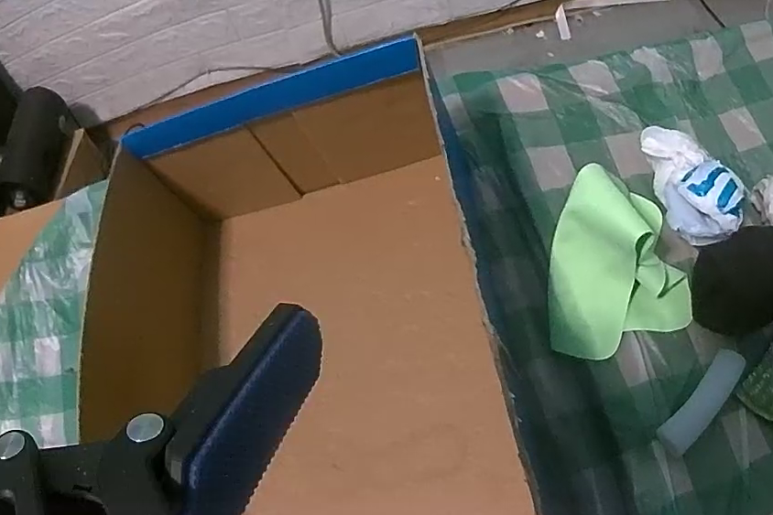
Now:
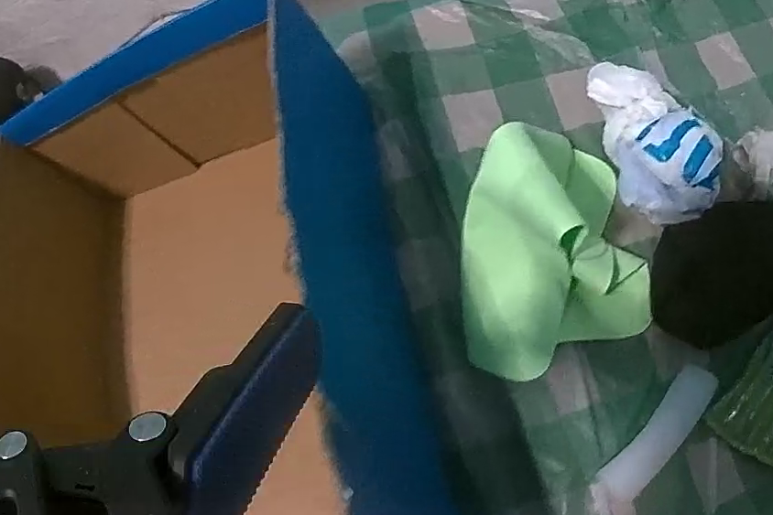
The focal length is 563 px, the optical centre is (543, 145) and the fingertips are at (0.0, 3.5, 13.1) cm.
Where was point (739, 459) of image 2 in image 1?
[764, 426]
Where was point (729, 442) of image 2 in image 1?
[756, 412]
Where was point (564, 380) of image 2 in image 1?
[629, 360]
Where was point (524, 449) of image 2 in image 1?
[600, 415]
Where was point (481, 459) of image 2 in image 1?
[563, 428]
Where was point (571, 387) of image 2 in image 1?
[634, 365]
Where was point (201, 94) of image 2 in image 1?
[323, 132]
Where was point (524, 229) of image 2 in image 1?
[602, 241]
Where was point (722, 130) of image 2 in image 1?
[742, 178]
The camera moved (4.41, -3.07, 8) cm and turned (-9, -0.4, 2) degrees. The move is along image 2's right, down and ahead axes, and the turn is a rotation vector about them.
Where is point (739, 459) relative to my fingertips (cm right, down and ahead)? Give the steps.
In image 1: (764, 426)
Lens distortion: significant, but it mostly cancels in the depth
Without the rotation = (764, 426) rotated by (9, 0.4, -2) degrees = (763, 316)
Disparity in y = 316 − 459 = -143 px
Pixels from centre = 316 − 145 = 171 px
Depth = (focal length × move down − pixels from centre × move ahead) / disparity = (563 × (-3.07) − 171 × 8) / (-143) = (-1728.41 − 1368) / (-143) = -3096.41 / (-143) = 21.7 cm
Right of the camera ≈ 8.9 cm
Down from the camera ≈ 14.4 cm
Offset = (right, down, depth) − fingertips = (8.9, 14.4, 21.7) − (0.0, 3.5, 13.1) = (8.9, 10.9, 8.6) cm
Would the fingertips close on that exact spot? no
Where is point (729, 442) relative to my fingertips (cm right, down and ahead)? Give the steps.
In image 1: (756, 412)
Lens distortion: significant, but it mostly cancels in the depth
Without the rotation = (756, 412) rotated by (9, 0.4, -2) degrees = (755, 304)
Disparity in y = 304 − 442 = -138 px
Pixels from centre = 304 − 145 = 159 px
Depth = (focal length × move down − pixels from centre × move ahead) / disparity = (563 × (-3.07) − 159 × 8) / (-138) = (-1728.41 − 1272) / (-138) = -3000.41 / (-138) = 21.7 cm
Right of the camera ≈ 8.3 cm
Down from the camera ≈ 13.3 cm
Offset = (right, down, depth) − fingertips = (8.3, 13.3, 21.7) − (0.0, 3.5, 13.1) = (8.3, 9.8, 8.6) cm
Would the fingertips close on that exact spot? no
